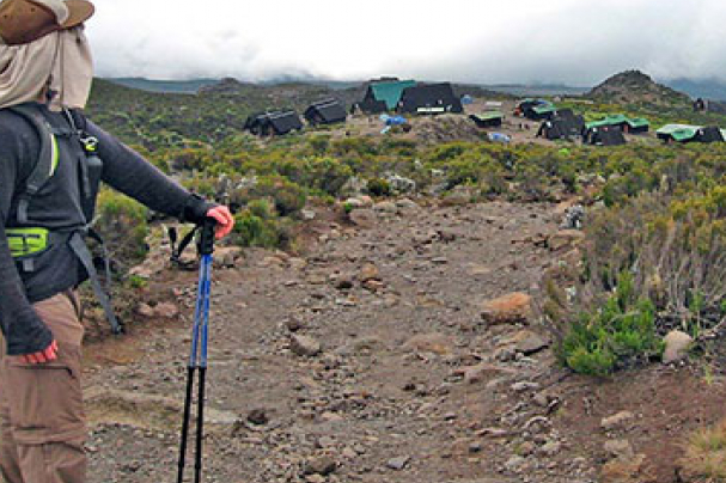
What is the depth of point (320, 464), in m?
4.50
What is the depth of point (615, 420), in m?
4.47
